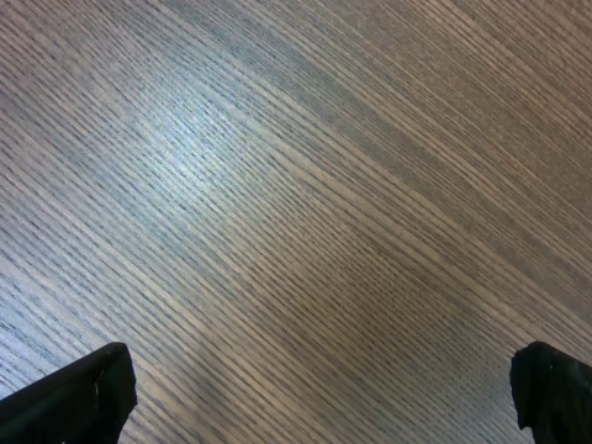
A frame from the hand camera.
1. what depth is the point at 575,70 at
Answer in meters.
0.160
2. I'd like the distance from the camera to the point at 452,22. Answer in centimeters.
16.0
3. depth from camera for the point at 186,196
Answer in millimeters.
153
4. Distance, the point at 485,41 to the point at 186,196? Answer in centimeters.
13.6
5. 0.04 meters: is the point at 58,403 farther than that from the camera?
yes
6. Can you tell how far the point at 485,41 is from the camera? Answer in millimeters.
160
